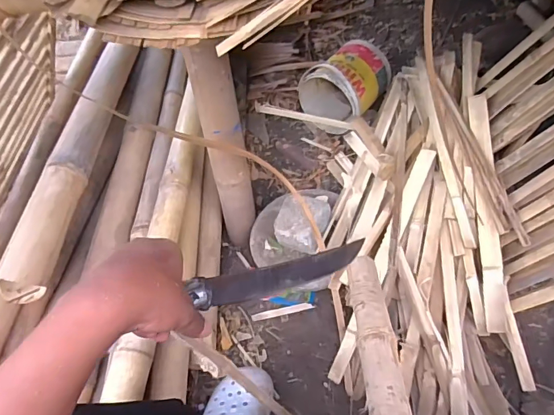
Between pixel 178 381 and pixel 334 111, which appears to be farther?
pixel 334 111

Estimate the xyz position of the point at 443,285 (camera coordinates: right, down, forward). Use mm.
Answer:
(308, 145, 815)

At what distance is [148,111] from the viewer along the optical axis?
106.3 cm

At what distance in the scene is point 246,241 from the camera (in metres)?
1.009

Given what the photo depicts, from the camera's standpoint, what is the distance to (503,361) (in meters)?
0.798

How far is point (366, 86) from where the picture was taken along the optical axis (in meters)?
1.112

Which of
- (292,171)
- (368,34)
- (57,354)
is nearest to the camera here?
(57,354)

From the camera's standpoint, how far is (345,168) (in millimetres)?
1066

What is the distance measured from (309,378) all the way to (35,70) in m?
0.922

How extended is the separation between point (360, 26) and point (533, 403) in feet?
3.864

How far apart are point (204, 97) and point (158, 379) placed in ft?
1.617

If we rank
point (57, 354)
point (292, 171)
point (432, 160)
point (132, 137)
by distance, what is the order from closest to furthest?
point (57, 354) < point (432, 160) < point (132, 137) < point (292, 171)

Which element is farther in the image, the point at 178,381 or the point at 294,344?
the point at 294,344

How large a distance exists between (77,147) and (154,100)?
10.16 inches

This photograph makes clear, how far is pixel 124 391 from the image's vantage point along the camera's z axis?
0.679 m

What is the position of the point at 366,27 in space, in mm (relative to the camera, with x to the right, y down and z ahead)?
(293, -594, 1448)

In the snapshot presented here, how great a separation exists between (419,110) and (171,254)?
31.76 inches

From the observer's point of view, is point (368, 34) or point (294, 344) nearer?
point (294, 344)

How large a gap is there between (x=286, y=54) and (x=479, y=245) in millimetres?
834

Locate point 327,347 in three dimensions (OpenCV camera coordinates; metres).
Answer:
(0.102, 0.280, 0.880)

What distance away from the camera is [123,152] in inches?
39.52

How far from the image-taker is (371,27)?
144.3cm

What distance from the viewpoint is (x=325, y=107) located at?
1211 millimetres
